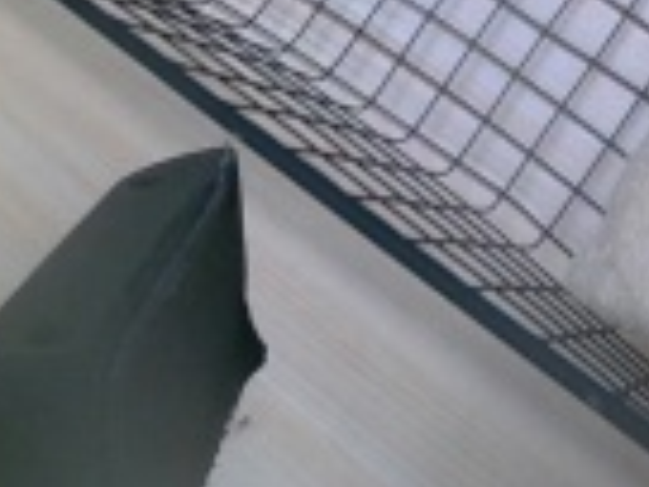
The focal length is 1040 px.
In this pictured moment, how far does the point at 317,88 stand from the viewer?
0.832 ft

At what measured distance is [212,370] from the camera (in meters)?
0.093

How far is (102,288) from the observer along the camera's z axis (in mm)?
80

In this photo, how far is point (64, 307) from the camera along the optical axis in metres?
0.078

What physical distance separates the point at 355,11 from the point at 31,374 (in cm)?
19.3

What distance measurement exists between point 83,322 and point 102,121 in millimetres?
210

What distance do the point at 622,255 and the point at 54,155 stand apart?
0.557ft

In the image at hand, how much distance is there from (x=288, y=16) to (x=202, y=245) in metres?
0.179

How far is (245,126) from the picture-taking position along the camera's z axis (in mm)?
168

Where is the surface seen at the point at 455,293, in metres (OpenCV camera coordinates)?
(0.019, 0.007, 0.151)

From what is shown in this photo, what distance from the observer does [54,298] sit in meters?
0.079

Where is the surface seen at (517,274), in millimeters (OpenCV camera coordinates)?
(43, 7, 225)

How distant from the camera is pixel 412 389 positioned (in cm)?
23.4

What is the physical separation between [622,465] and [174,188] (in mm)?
150

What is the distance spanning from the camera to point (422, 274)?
15.4 cm

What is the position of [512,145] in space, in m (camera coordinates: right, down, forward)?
(0.043, -0.022, 0.231)

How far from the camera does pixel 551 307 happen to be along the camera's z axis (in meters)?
0.213
